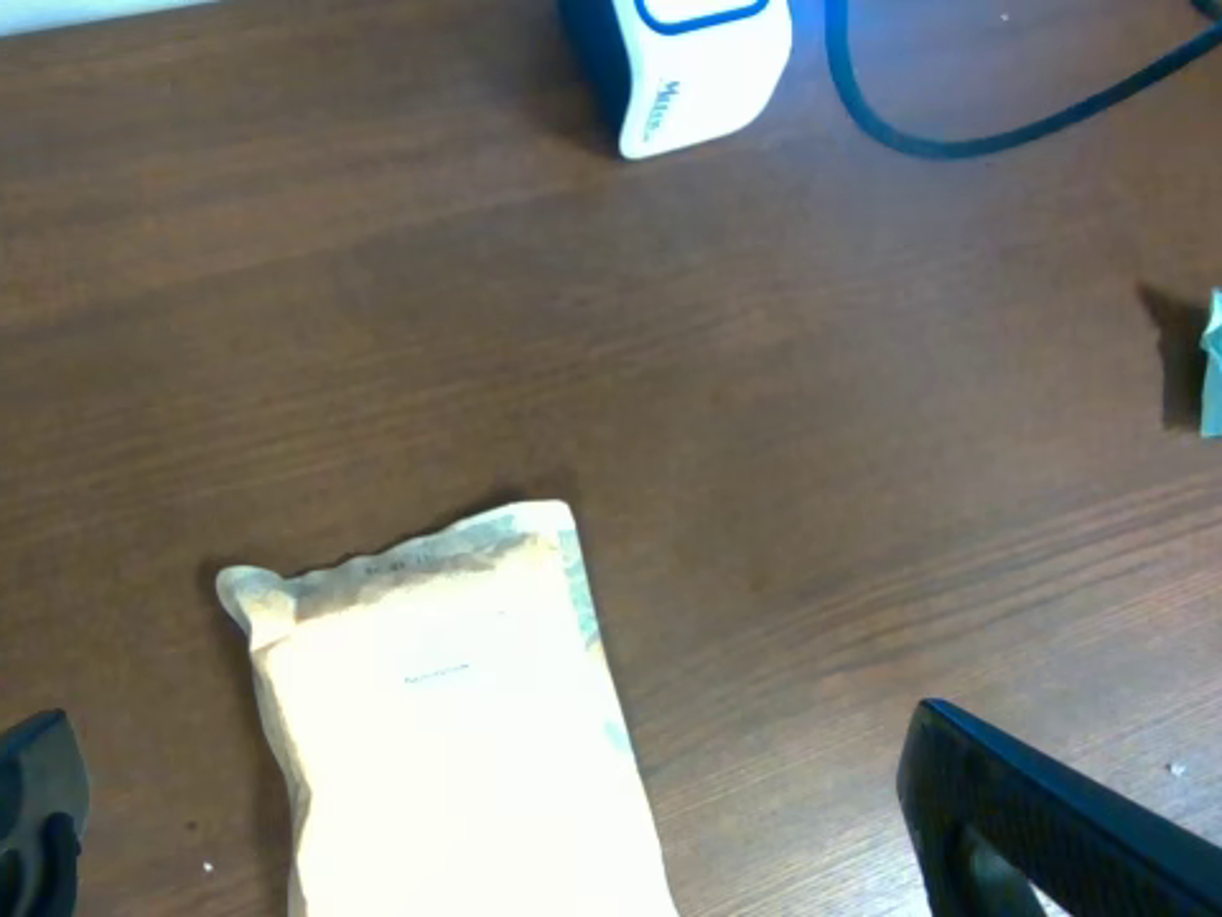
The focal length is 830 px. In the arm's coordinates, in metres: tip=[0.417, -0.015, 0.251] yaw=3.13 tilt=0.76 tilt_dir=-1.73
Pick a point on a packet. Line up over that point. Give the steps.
Packet: at (431, 671)
Going straight down, the gripper lands at: (413, 721)
Gap right in the picture ≈ 0.007 m
Gap up in the picture ≈ 0.019 m
Picture right, in the arm's axes = (cos(yaw), sin(yaw)) = (cos(3.13), sin(3.13)) = (-1.000, 0.012)
Picture up, in the arm's axes = (-sin(yaw), cos(yaw)) = (-0.012, -1.000)
Move = gap right × picture right + gap up × picture up = 0.007 × (-1.000, 0.012) + 0.019 × (-0.012, -1.000) = (-0.007, -0.019) m
Target = tip + move = (0.417, -0.015) + (-0.007, -0.019) = (0.410, -0.034) m
Length of the move = √((-0.007)² + (-0.019)²) = 0.02025 m
Lined up to begin with (within 0.02 m)? 0.02025 ≥ 0.02, so no
